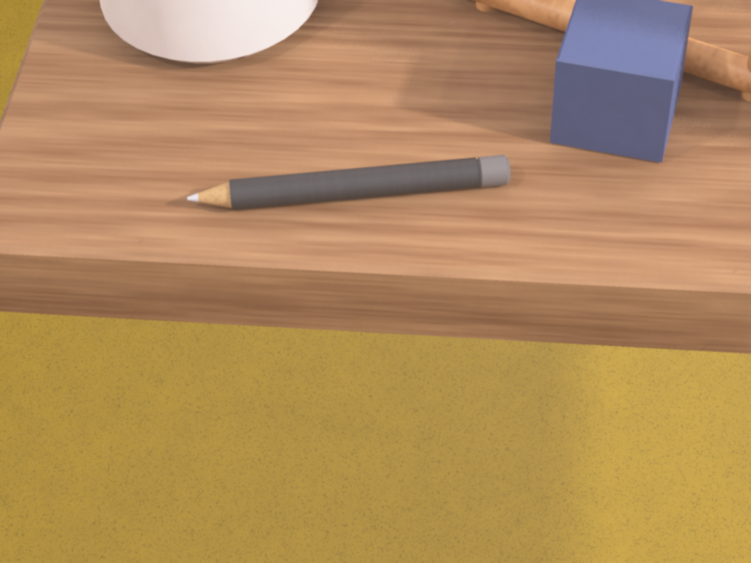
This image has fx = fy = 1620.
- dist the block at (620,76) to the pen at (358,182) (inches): 3.1
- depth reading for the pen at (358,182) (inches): 18.2
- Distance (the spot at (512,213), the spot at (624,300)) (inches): 1.6
